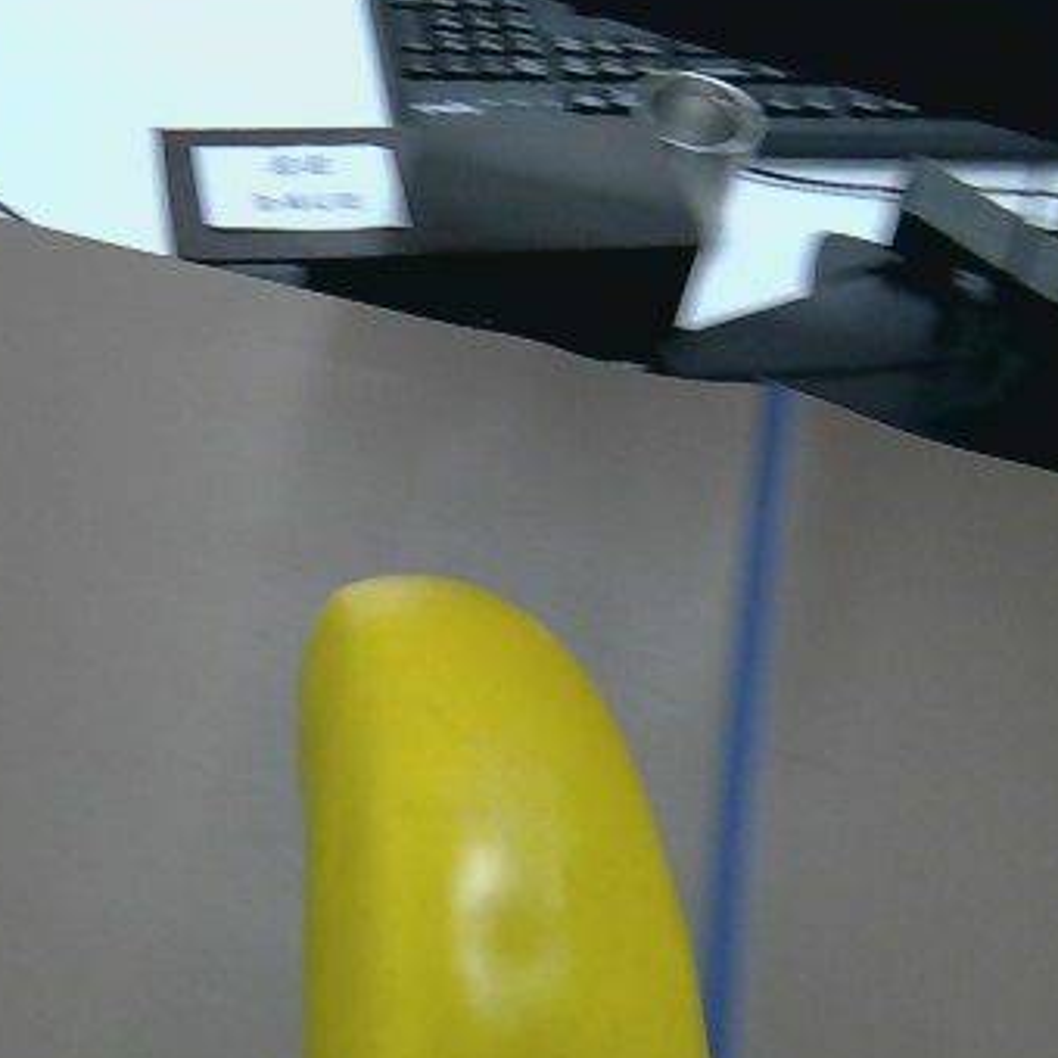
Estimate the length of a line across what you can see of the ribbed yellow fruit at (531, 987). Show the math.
Physical size ≈ 3.8 cm
Edges: (306, 987), (695, 987)
Size in the image = 695 − 306 = 389 px
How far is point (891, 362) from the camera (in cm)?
61.0
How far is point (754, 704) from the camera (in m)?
0.436
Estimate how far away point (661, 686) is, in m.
0.438
